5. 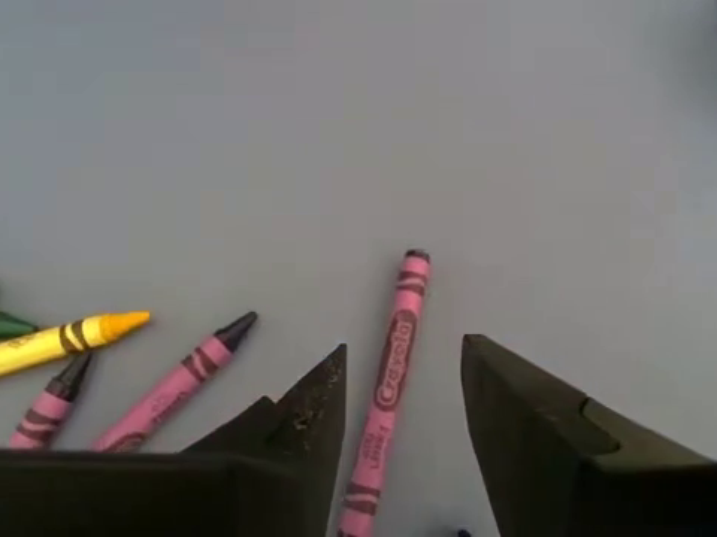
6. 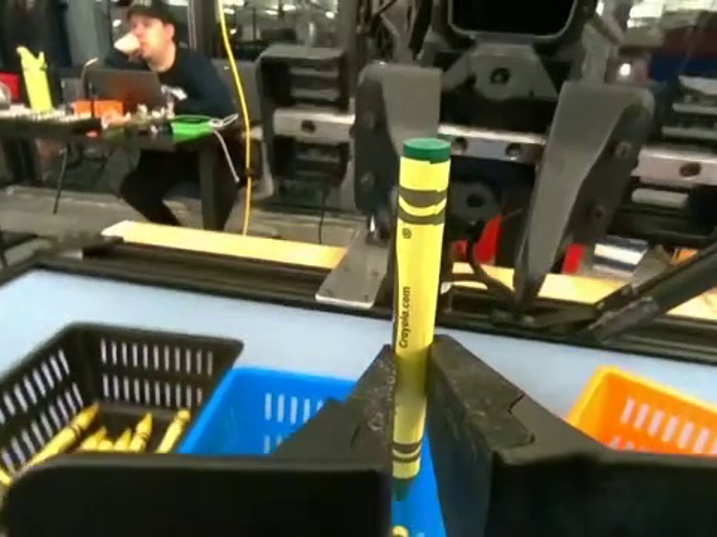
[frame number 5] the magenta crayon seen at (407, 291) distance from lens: 14.2 cm.
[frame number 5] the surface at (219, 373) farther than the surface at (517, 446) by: 6.3 cm.
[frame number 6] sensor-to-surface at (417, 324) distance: 9.5 cm.
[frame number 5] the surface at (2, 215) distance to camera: 14.7 cm.
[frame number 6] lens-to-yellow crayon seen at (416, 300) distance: 9.3 cm.
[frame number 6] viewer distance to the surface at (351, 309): 40.6 cm.
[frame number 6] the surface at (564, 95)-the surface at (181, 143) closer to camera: The surface at (564, 95).
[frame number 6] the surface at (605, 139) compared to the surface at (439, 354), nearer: The surface at (439, 354).
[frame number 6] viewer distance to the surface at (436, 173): 8.5 cm.
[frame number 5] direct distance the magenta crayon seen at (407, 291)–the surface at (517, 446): 7.2 cm.
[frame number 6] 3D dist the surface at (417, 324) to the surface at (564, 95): 10.5 cm.
